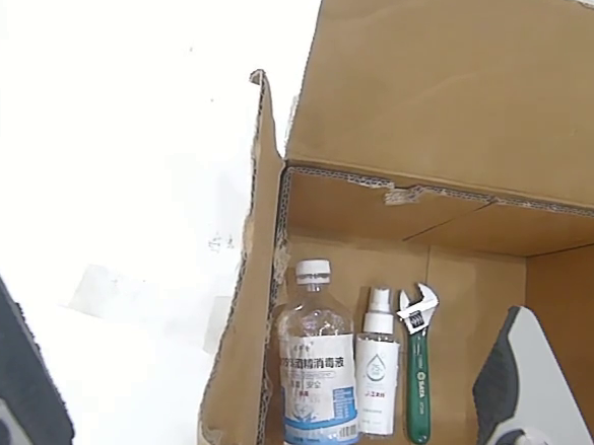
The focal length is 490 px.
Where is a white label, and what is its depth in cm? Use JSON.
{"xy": [320, 411], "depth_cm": 39.0}
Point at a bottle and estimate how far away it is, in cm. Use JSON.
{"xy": [315, 328], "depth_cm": 40.2}
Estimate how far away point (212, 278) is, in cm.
45.6
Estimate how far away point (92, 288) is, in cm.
43.9
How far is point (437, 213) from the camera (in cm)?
37.5
